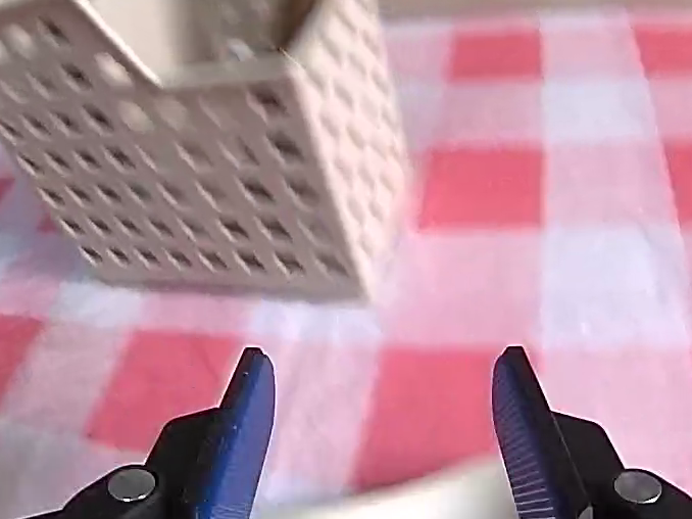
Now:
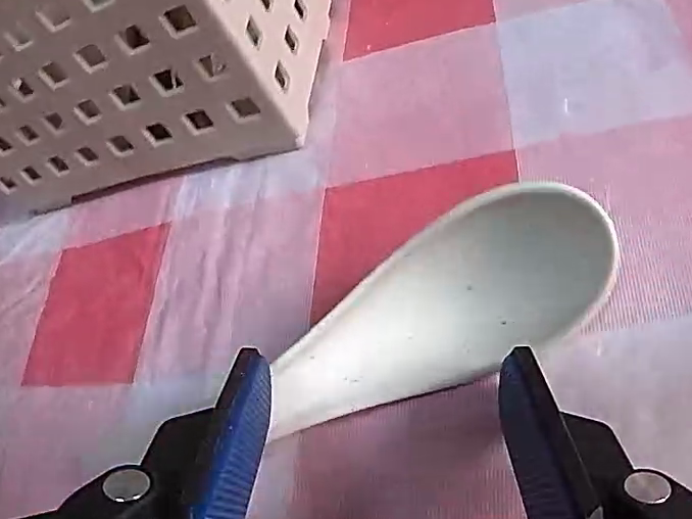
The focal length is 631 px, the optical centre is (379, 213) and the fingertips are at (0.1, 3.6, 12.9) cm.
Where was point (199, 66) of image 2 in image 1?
[306, 228]
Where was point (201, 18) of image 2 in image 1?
[322, 196]
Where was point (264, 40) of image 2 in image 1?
[360, 214]
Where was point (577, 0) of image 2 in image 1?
[612, 225]
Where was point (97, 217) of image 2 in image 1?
[171, 309]
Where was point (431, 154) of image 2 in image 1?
[472, 339]
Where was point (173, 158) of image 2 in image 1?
[253, 282]
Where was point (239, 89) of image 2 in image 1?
[333, 252]
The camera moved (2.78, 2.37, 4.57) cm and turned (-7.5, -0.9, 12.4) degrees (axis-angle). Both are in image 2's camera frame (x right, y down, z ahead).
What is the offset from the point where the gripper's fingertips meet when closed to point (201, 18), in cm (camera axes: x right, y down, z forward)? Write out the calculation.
Match in image 1: (322, 196)
Lens distortion: too large to triangulate
Depth ≈ 15.6 cm
Right of the camera ≈ -4.7 cm
Down from the camera ≈ -5.1 cm
From the fingertips = (right, down, depth) − fingertips = (-4.7, -5.1, 15.6) − (0.1, 3.6, 12.9) = (-4.8, -8.7, 2.7) cm
Is that point where the fingertips would close? no
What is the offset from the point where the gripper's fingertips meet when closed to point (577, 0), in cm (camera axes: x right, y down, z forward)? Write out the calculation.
Match in image 1: (612, 225)
Lens distortion: too large to triangulate
Depth ≈ 19.5 cm
Right of the camera ≈ 6.6 cm
Down from the camera ≈ -7.1 cm
From the fingertips = (right, down, depth) − fingertips = (6.6, -7.1, 19.5) − (0.1, 3.6, 12.9) = (6.5, -10.7, 6.6) cm
Is that point where the fingertips would close? no
